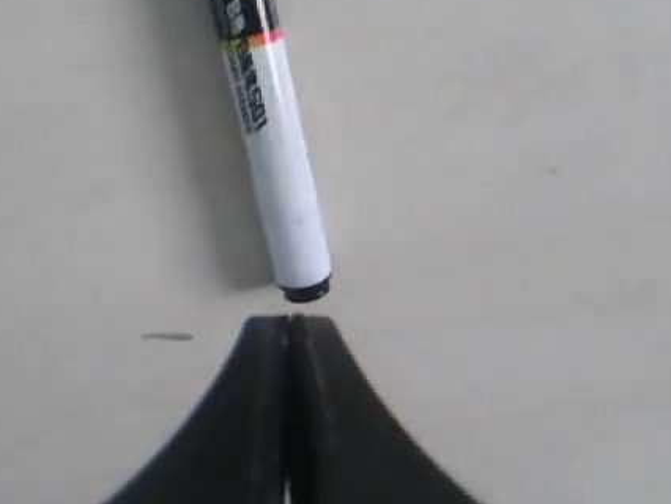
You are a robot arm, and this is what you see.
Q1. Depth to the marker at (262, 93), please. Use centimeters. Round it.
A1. 17

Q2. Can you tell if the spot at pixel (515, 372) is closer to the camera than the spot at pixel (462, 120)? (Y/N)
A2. N

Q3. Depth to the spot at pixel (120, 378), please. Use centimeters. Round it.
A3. 21

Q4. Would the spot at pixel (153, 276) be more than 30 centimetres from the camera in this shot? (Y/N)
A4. N

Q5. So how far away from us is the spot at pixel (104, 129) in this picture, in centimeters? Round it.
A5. 18

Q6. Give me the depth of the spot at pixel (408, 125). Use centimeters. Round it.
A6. 20

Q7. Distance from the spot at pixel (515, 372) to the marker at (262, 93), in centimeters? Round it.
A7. 12

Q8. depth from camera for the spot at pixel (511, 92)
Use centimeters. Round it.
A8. 20

